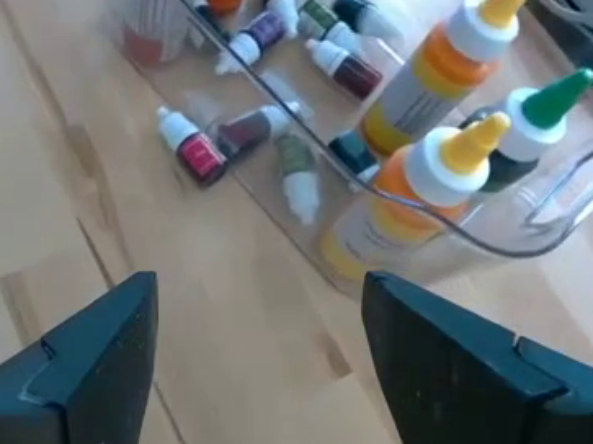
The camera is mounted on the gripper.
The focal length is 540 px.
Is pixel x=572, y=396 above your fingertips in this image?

No.

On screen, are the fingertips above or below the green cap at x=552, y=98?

Below.

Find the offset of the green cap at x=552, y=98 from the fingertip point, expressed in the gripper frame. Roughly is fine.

114 mm right, 26 mm up, 105 mm forward.

